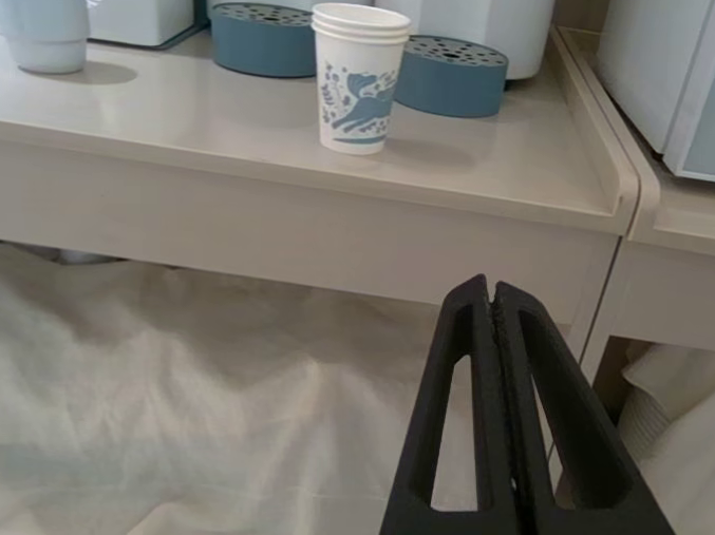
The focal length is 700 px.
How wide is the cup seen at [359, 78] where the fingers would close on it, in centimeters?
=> Maybe 5.9 cm.
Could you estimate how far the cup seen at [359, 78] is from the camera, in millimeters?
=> The camera is 509 mm from the cup seen at [359, 78].
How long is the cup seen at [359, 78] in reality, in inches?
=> It measures roughly 4.5 in.
